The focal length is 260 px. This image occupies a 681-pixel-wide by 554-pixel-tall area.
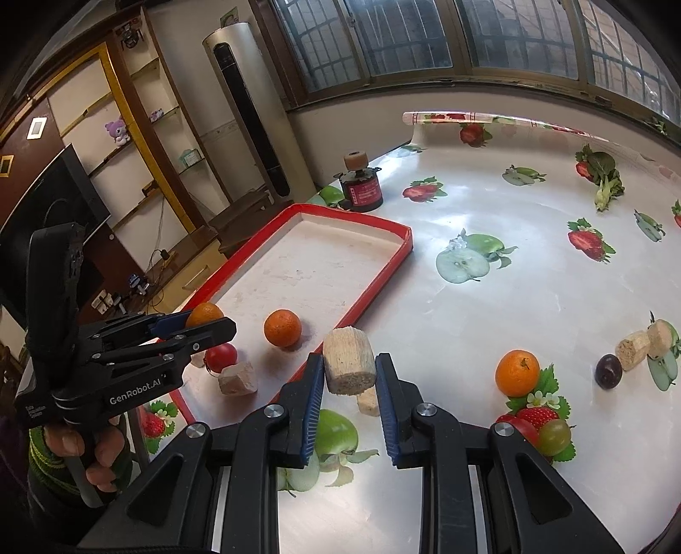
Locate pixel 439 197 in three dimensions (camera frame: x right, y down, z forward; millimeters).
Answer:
(141, -146, 364)

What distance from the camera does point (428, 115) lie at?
0.43 meters

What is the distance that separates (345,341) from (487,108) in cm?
135.2

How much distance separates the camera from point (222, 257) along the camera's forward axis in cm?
167.7

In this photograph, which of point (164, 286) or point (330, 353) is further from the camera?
point (164, 286)

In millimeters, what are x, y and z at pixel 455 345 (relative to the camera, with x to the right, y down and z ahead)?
(91, 44, 205)

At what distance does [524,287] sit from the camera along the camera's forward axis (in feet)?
0.71

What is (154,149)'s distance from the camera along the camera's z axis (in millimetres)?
1266

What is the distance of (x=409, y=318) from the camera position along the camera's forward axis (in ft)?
0.78

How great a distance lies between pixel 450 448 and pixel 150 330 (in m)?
0.21

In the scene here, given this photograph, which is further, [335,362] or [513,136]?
[513,136]

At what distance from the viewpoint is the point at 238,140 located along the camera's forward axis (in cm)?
175.9

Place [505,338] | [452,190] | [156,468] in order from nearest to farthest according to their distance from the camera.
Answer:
[156,468], [505,338], [452,190]

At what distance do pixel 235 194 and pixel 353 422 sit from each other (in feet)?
7.23

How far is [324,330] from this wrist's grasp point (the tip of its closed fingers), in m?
0.13

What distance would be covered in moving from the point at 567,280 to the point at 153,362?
1.152 ft

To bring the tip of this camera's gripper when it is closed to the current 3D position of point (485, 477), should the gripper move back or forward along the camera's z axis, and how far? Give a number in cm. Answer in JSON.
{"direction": "back", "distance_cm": 7.1}

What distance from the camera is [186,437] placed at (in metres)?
0.06

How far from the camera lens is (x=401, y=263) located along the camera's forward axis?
0.29 metres

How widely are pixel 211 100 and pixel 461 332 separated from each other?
2.28 metres

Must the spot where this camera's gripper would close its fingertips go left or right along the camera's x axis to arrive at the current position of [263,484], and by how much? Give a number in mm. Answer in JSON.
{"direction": "left", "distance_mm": 22}

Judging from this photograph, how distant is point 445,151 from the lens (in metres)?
0.48

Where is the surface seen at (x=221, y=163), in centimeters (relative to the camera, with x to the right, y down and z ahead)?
(-101.3, -105.1, 175.7)

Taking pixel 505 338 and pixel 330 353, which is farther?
pixel 505 338

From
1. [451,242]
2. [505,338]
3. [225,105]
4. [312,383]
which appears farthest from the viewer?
[225,105]

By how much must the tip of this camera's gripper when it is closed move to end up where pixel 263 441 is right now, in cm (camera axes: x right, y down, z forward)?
(-2.5, 0.6, -6.5)

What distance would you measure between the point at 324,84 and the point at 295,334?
7.045ft
